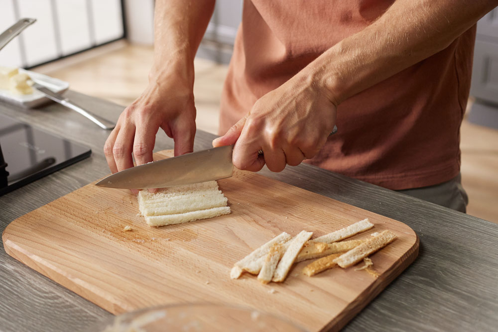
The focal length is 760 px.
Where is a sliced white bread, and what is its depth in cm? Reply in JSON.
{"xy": [183, 204], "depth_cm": 90.3}
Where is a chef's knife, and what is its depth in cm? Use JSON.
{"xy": [177, 169], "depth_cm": 91.9}
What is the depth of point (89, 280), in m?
0.79
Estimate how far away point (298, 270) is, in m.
0.80
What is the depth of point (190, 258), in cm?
81.8
